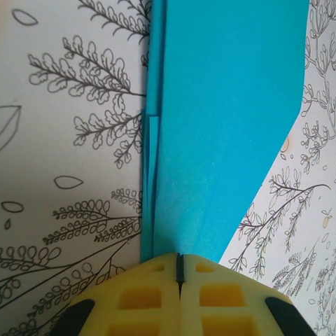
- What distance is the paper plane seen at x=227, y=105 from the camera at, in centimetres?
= 10.0
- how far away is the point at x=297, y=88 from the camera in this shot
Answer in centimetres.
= 13.1
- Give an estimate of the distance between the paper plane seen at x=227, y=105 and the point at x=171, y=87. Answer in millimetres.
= 27
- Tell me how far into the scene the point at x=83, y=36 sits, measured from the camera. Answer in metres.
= 0.066
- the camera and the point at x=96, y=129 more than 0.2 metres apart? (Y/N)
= N
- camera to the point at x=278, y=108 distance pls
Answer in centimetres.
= 12.3
